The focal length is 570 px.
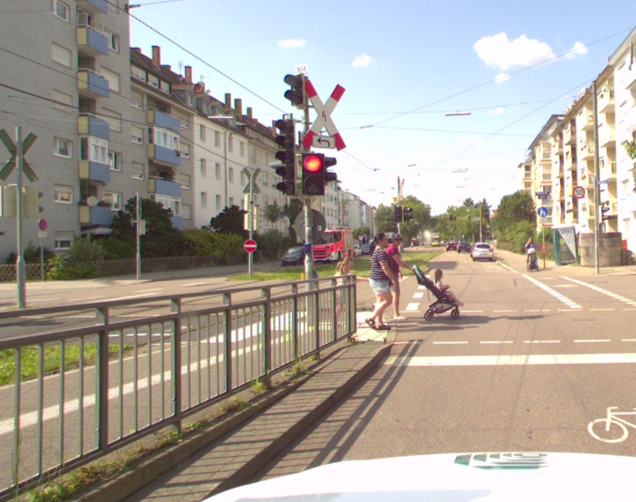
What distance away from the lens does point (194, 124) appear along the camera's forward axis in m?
58.8

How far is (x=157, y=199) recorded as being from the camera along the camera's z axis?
51128 millimetres

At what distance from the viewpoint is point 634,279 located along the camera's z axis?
62.6 feet

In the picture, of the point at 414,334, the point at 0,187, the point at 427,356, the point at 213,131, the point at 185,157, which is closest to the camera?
the point at 427,356

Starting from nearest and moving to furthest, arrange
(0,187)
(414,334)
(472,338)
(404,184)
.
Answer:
(472,338), (414,334), (0,187), (404,184)

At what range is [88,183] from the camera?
40.9 meters

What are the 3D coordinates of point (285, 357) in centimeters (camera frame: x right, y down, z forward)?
(-25, 110, 639)

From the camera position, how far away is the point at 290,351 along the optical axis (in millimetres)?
6440

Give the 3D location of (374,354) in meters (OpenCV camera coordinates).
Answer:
(0.76, 1.28, 7.32)

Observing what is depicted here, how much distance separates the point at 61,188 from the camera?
39.7m

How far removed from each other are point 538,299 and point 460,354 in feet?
23.9

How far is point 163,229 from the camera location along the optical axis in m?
42.8

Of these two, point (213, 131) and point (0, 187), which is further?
point (213, 131)

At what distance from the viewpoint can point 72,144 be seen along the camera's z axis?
40.5m

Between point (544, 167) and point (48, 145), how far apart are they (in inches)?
2107

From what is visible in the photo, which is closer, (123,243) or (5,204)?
(5,204)

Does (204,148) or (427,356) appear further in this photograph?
(204,148)

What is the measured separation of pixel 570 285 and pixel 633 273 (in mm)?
7766

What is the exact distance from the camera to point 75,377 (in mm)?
3705

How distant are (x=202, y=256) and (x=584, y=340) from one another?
41827mm

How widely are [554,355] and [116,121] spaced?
42.6 m

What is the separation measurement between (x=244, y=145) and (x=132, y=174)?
22184 millimetres

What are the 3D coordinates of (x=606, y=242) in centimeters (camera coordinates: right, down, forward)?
(1454, -40, 2640)
